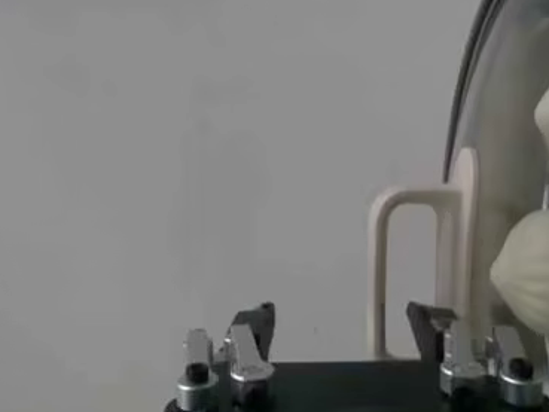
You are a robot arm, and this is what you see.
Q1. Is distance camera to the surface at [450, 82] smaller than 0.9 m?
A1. Yes

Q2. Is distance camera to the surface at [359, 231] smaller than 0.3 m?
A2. No

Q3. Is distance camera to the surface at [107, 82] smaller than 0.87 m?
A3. Yes

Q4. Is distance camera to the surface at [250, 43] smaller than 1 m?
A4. Yes

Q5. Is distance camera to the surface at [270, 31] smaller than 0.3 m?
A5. No

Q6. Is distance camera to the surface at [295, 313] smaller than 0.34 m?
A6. No

